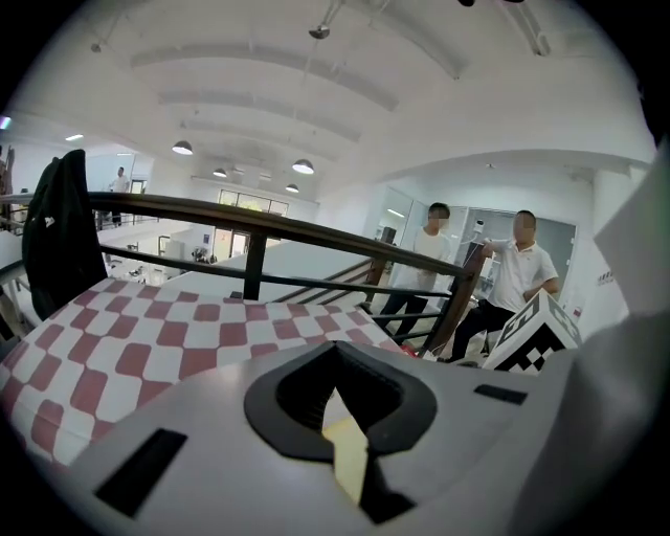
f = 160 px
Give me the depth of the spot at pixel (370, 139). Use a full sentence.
In this image, the depth of the spot at pixel (370, 139) is roughly 295.2 centimeters.
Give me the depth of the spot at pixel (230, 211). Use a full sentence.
In this image, the depth of the spot at pixel (230, 211) is roughly 44.9 centimeters.
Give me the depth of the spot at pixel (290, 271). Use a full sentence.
In this image, the depth of the spot at pixel (290, 271) is roughly 193.3 centimeters.
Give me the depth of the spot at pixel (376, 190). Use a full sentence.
In this image, the depth of the spot at pixel (376, 190) is roughly 309.5 centimeters.
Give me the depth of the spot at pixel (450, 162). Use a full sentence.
In this image, the depth of the spot at pixel (450, 162) is roughly 139.3 centimeters.
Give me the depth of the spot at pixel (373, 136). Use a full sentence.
In this image, the depth of the spot at pixel (373, 136) is roughly 282.6 centimeters.
